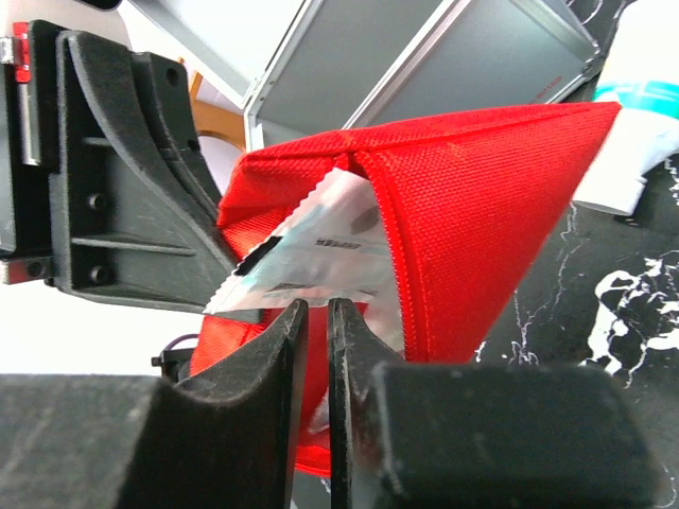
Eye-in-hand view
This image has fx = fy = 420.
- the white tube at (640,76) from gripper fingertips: 19 cm
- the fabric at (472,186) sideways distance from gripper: 4 cm right
